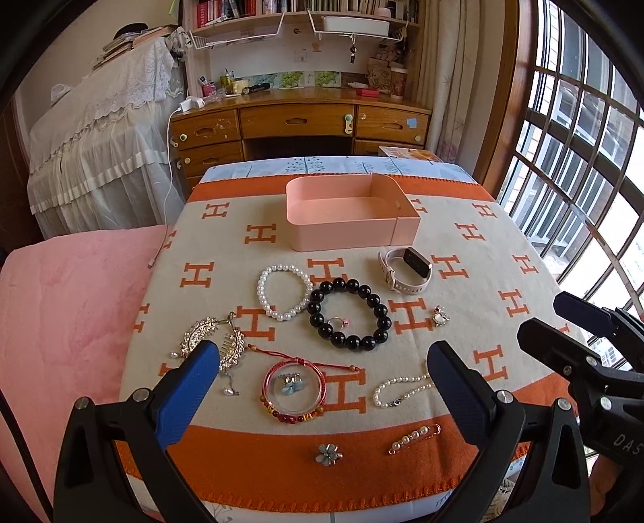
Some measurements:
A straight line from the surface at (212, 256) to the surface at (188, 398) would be 28.0 centimeters long.
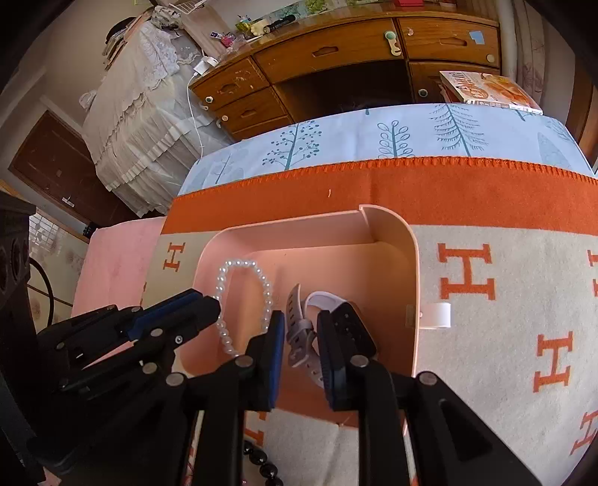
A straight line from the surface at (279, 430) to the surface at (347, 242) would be 16.7 centimeters long.
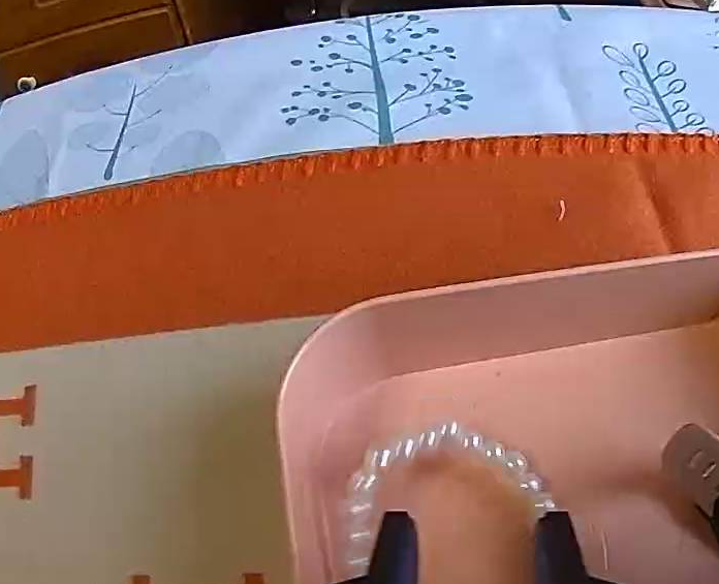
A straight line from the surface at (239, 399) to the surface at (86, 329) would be 7.4 centimeters long.
